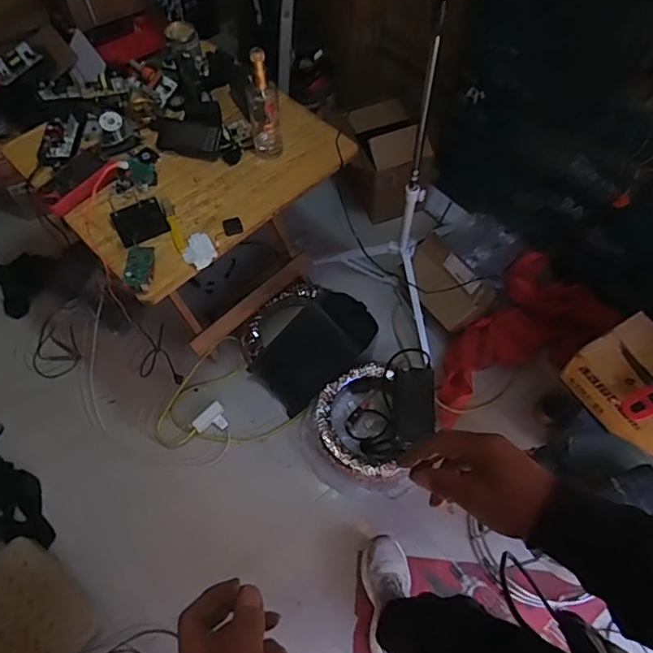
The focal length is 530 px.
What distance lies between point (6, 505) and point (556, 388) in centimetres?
157.3

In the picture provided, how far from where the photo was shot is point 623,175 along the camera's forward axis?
138.1 centimetres

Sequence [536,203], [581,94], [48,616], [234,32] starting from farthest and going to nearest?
[234,32] > [536,203] > [581,94] > [48,616]

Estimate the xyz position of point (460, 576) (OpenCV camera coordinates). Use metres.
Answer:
(0.336, 0.628, 1.340)

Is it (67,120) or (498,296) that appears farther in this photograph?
(498,296)

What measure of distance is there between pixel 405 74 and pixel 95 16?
1083 mm

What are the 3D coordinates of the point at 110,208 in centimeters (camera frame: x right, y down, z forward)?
(-48.5, -26.4, 119.4)

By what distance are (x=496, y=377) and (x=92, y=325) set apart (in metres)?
1.23

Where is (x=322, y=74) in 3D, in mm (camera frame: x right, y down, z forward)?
(-16, -856, 1831)

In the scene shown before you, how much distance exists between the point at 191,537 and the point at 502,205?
1.42m

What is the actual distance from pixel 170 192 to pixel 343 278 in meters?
0.65

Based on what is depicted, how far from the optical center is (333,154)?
123.8 cm

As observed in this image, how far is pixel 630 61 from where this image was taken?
46.09 inches

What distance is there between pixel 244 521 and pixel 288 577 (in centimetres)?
18.2

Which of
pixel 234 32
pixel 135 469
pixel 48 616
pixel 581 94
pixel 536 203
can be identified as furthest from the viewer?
pixel 234 32

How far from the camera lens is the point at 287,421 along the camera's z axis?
1527mm

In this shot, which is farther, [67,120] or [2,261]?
[2,261]

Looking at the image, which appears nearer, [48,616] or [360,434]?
[48,616]

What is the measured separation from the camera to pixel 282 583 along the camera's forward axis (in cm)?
136.7

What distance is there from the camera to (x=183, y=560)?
137.9 centimetres

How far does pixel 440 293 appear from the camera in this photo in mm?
1586

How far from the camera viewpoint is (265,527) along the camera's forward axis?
4.673 ft

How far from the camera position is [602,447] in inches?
42.28
